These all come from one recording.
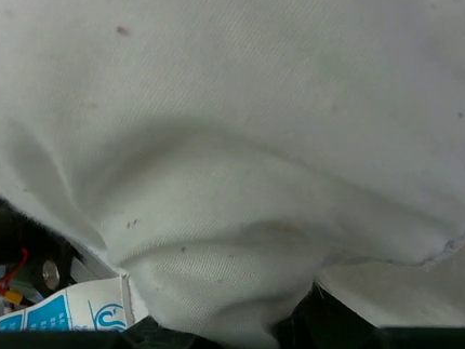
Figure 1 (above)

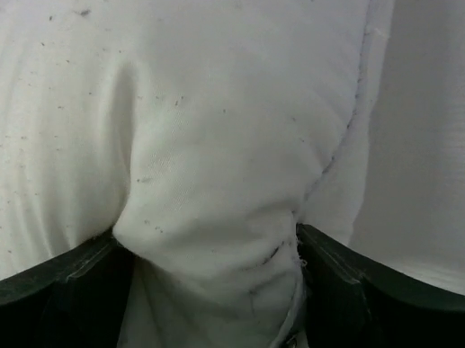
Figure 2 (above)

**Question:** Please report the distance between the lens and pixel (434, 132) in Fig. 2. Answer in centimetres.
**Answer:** 22.3 cm

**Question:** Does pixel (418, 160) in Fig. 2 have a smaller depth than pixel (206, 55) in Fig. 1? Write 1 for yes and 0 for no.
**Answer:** 0

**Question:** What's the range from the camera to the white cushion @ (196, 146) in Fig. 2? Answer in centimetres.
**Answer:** 10.2 cm

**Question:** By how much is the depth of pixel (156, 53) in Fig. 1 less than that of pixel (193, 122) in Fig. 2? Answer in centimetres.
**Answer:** 2.5 cm

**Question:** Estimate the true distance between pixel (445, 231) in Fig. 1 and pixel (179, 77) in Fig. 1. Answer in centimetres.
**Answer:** 6.6 cm

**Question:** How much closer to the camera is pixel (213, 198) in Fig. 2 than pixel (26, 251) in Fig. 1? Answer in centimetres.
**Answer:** 35.5 cm

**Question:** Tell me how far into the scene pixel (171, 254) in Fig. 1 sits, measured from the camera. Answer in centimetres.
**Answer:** 8.4 cm

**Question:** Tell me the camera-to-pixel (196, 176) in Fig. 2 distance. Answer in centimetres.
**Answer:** 10.2 cm

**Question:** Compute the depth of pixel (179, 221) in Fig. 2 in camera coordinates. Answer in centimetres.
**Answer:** 10.1 cm

